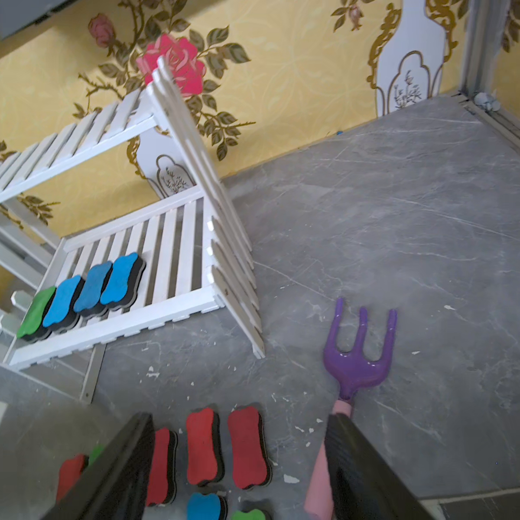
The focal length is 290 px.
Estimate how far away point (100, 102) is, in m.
0.625
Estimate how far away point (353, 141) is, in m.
0.593
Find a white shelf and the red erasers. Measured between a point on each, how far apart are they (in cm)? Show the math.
White shelf: at (60, 153), depth: about 30.5 cm
Red erasers: at (245, 447), depth: about 31.0 cm
Offset across the image: about 34.9 cm
Depth offset = 31.0 - 30.5 = 0.5 cm
Straight-line distance = sqrt(offset across the image^2 + depth offset^2) = sqrt(34.9^2 + 0.5^2) = 34.9 cm
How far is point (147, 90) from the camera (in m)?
0.268
